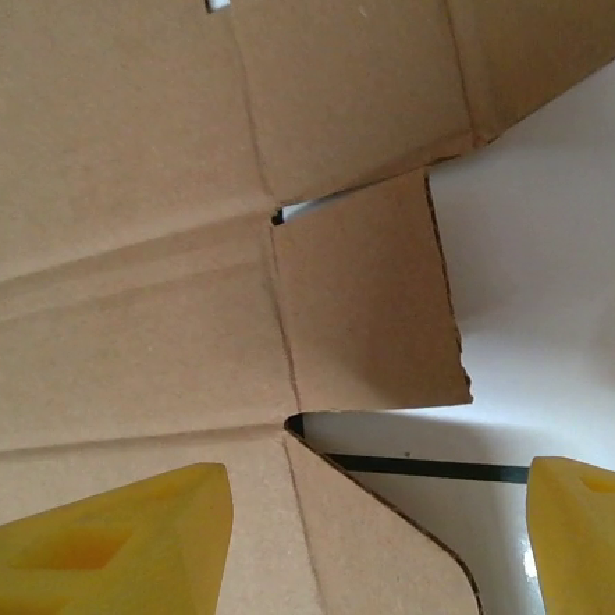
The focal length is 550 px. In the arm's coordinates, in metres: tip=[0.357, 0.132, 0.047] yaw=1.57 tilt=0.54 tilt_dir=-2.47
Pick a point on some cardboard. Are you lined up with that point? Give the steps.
Cardboard: at (125, 329)
Spot straight below the gripper: (431, 427)
Gap right in the image: about -0.087 m
Gap up in the image: about 0.020 m
Image right, in the arm's axes = (cos(yaw), sin(yaw)) = (cos(1.57), sin(1.57)) = (0.001, 1.000)
Image up, in the arm's axes = (-sin(yaw), cos(yaw)) = (-1.000, 0.001)
Move = gap right * image right + gap up * image up = -0.087 * (0.001, 1.000) + 0.020 * (-1.000, 0.001) = (-0.020, -0.087) m
Target = tip + move = (0.357, 0.132) + (-0.020, -0.087) = (0.337, 0.045) m
Length of the move = sqrt((-0.020)^2 + (-0.087)^2) = 0.089 m
Lined up (within 0.02 m)? 0.089 >= 0.02, so no
